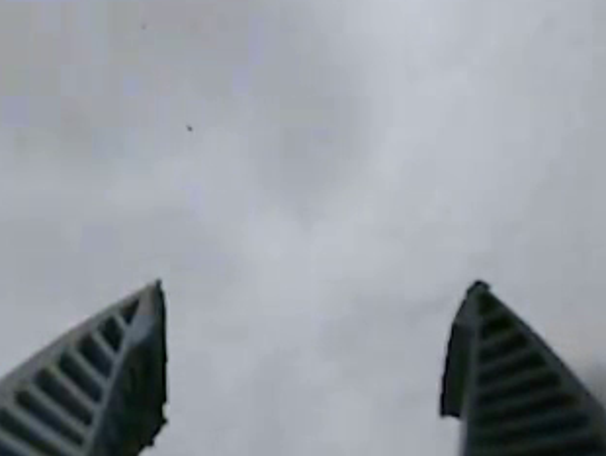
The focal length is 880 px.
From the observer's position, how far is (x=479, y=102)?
149mm

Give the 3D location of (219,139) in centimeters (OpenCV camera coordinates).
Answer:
(-1.3, -1.4, 14.1)

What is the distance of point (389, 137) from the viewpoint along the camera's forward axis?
0.482ft

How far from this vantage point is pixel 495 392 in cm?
10.5

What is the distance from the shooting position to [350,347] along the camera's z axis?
0.494ft

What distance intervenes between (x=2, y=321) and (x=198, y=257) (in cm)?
3.2

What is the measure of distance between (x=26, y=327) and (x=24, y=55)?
43 mm

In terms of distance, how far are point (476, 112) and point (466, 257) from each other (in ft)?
0.080

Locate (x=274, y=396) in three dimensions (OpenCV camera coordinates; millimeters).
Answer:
(-5, 28, 149)

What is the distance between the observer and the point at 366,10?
14.3 cm

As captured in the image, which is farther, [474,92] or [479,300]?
[474,92]

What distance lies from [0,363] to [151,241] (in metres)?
0.030

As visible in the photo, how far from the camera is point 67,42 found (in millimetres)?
133

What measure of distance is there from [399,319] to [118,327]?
0.056 m

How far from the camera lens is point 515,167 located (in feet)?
0.500

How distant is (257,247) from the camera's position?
145 millimetres

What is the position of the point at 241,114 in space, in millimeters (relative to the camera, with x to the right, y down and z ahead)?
(-10, -18, 141)

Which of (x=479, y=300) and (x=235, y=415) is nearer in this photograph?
(x=479, y=300)

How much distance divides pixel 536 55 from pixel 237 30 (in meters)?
0.051

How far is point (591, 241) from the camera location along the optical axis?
0.157m
